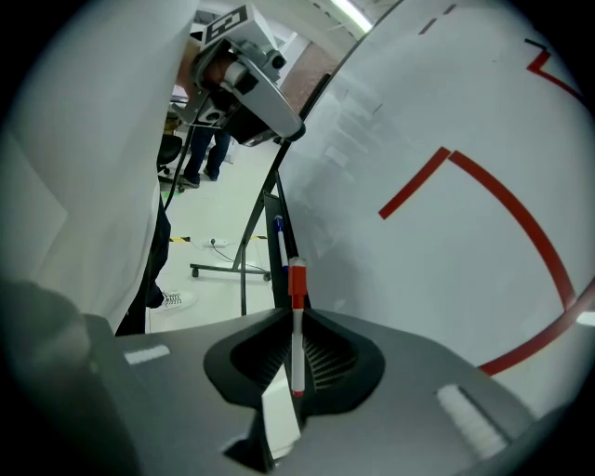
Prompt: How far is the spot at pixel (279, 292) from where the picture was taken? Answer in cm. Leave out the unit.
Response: 18.0

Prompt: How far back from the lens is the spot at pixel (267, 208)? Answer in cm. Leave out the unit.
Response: 27.9

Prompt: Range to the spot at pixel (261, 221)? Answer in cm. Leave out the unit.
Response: 143.9

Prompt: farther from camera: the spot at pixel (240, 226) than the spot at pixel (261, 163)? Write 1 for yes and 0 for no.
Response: 0

